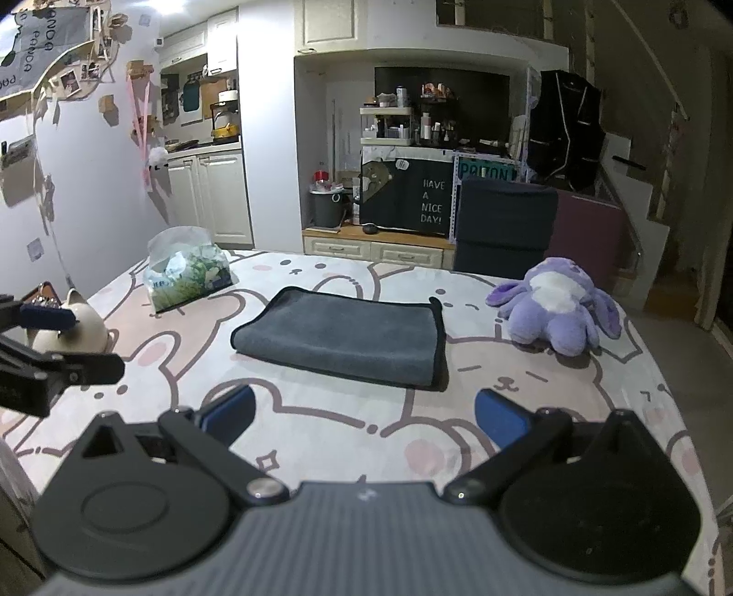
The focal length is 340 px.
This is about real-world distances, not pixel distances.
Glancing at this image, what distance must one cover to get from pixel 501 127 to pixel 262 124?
1640mm

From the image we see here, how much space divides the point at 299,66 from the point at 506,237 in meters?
1.725

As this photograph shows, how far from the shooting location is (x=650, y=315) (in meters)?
1.869

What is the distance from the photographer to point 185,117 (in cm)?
251.8

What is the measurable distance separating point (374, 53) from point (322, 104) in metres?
0.631

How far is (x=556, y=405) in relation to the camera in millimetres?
386

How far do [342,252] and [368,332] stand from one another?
1909mm

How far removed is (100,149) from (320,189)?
162.0 cm

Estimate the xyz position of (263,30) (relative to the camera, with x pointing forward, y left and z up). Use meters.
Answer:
(1.579, 0.670, 1.824)

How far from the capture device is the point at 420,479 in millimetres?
314

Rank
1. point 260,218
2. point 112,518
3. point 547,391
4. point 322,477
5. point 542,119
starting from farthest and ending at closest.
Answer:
point 260,218, point 542,119, point 547,391, point 322,477, point 112,518

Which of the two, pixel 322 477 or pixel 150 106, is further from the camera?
pixel 150 106

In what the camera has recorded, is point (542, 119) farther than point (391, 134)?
No

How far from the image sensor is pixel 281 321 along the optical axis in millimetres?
528

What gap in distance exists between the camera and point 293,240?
2412 millimetres

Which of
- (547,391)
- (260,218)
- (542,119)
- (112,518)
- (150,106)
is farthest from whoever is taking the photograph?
(260,218)

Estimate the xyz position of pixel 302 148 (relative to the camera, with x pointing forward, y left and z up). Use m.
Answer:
(2.097, 0.434, 1.104)

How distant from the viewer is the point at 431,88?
1737 millimetres

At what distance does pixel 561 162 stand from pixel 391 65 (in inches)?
52.41

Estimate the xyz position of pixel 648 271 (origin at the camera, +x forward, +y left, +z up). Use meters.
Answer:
(1.773, -1.979, 0.279)

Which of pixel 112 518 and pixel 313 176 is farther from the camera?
pixel 313 176

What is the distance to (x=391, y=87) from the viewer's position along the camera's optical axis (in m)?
2.026

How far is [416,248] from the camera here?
219.4 cm
